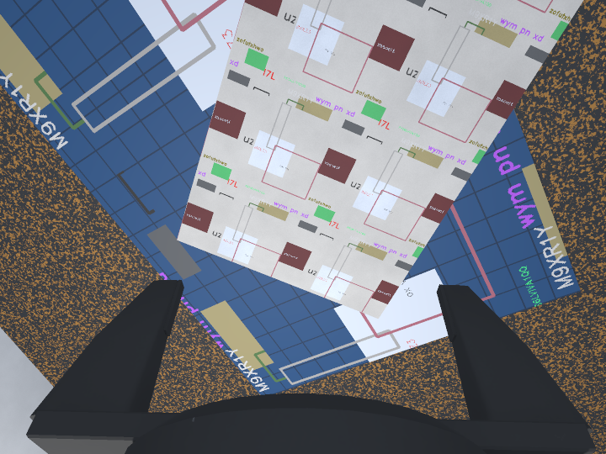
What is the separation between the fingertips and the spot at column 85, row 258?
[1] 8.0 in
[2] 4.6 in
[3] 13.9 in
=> 3
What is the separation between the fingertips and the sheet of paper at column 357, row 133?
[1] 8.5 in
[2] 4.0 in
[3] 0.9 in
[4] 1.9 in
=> 1
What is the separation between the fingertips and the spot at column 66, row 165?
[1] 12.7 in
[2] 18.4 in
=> 1
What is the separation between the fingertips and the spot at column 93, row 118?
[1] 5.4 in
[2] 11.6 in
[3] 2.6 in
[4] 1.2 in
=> 2
